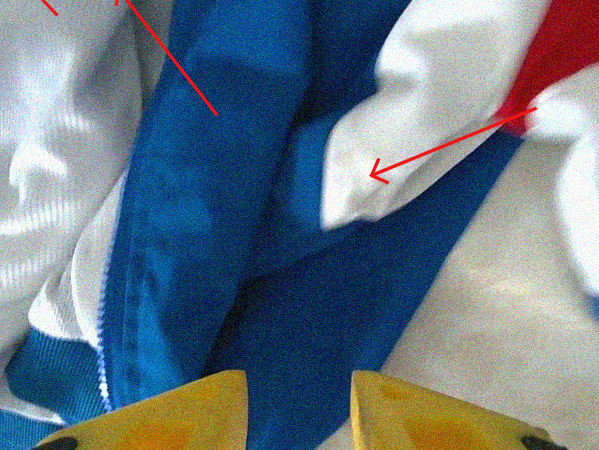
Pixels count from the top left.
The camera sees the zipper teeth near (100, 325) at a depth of 6.8 inches.
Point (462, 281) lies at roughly 7.1 inches from the camera.
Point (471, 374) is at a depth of 7.2 inches.
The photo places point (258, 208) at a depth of 6.3 inches.
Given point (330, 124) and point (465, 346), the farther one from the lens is point (465, 346).
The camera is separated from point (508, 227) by 6.9 inches.
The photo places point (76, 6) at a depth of 6.6 inches.
